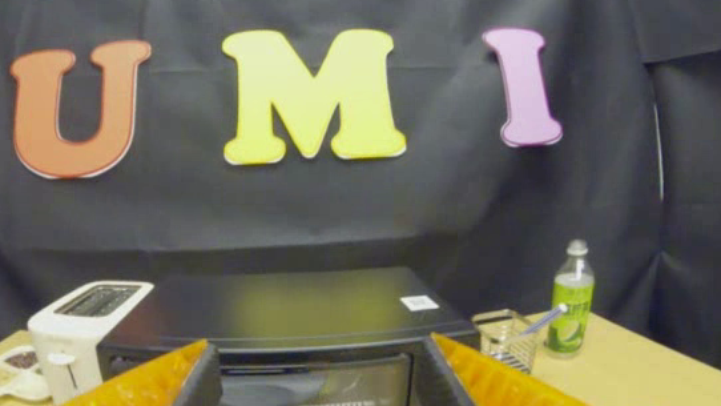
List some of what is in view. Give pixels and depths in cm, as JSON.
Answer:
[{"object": "green bottle", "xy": [571, 316], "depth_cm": 53.1}, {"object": "white toaster", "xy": [83, 329], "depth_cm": 35.6}]

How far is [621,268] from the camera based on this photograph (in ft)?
3.13

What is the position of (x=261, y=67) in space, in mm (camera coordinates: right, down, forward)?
(-192, -307, 808)

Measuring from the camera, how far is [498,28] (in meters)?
0.92

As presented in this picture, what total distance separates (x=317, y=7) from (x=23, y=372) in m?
0.94

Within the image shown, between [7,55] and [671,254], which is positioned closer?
[7,55]

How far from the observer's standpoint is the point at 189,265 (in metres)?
0.73

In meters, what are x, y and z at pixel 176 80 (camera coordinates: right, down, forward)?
(-0.357, -0.275, 0.770)

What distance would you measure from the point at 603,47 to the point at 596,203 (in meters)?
0.48

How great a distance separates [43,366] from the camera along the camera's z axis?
35.3 centimetres

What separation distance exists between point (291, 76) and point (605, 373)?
0.80m

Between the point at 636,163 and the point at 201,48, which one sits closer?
the point at 201,48

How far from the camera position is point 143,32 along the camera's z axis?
0.76 meters

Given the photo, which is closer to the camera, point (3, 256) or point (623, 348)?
point (623, 348)

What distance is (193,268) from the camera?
73.6 cm

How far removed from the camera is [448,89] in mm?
882

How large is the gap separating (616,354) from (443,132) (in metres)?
0.58

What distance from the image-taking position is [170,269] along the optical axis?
2.390 feet
